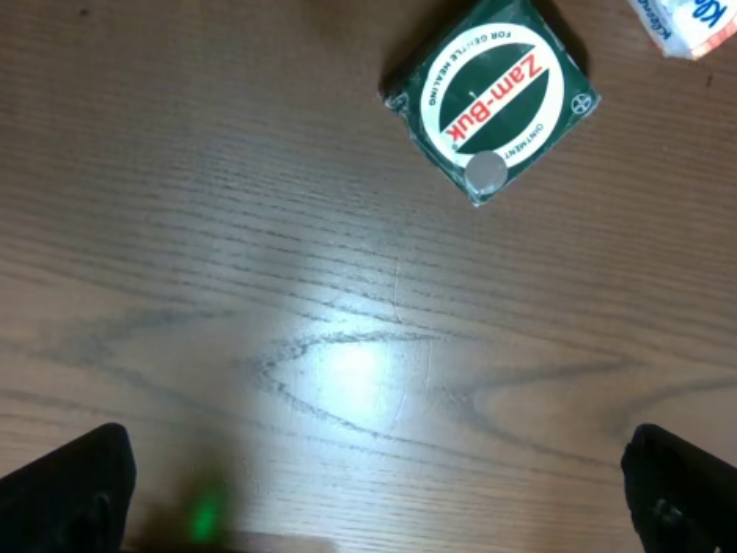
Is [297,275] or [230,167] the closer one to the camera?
[230,167]

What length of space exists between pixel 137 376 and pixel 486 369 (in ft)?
0.628

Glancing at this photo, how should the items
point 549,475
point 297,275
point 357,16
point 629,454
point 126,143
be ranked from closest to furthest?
point 629,454 → point 357,16 → point 126,143 → point 297,275 → point 549,475

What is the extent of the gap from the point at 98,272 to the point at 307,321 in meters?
0.105

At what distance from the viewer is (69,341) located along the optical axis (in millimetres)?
269

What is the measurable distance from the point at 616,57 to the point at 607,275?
10.4 centimetres

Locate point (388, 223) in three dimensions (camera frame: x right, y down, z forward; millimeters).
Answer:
(10, -25, 244)

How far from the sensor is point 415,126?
0.660 ft

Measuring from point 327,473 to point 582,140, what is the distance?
235mm

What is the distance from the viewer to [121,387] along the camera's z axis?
0.283 m

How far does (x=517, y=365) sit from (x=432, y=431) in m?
0.064

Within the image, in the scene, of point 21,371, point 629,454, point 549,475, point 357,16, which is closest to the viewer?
point 629,454

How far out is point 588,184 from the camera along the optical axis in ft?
0.775

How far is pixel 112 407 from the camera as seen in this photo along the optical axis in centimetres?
28.9

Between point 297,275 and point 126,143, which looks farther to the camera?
point 297,275

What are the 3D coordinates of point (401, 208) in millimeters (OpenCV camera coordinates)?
(16, -32, 240)

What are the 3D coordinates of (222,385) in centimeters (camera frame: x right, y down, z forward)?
(-8.1, 6.0, 28.3)

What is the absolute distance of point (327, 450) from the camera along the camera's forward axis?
0.305 metres

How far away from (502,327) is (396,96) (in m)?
0.135

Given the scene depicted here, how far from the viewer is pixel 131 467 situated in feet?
0.322

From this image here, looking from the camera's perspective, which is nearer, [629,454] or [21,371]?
[629,454]

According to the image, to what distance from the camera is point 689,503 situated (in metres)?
0.075

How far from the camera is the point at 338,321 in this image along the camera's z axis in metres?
0.266
